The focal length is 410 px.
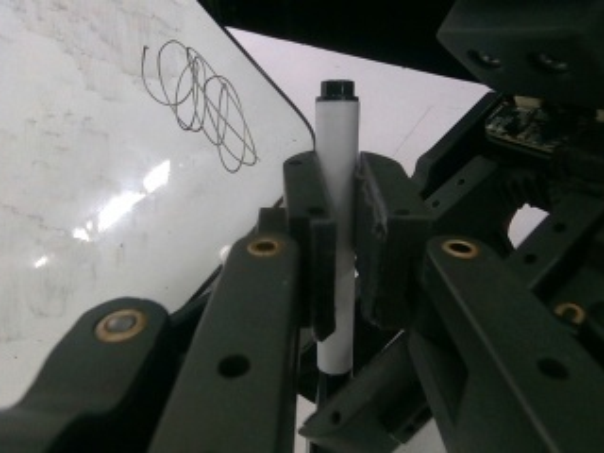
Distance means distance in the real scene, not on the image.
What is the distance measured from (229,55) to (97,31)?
76 mm

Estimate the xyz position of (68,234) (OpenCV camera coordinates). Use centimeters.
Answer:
(-10.3, 0.4, 18.2)

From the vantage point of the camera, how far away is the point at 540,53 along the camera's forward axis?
9.0cm

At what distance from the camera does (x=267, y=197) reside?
24.3 cm

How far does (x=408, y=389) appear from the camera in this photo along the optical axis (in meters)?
0.107

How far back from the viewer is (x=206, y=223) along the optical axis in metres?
0.218

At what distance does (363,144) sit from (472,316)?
0.944ft

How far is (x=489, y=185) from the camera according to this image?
133 mm

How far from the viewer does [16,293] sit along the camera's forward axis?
0.165 metres

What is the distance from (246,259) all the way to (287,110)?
215 mm

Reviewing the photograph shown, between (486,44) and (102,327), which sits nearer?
(102,327)

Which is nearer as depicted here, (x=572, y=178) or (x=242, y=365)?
(x=242, y=365)

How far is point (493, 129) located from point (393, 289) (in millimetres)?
72

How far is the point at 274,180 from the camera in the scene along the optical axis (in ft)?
0.819

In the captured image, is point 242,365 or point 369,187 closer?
point 242,365

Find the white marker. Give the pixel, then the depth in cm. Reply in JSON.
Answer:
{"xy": [336, 150], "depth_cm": 10.6}

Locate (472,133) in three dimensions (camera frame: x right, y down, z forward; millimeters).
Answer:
(61, -33, 144)

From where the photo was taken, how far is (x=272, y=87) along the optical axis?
27.2 centimetres
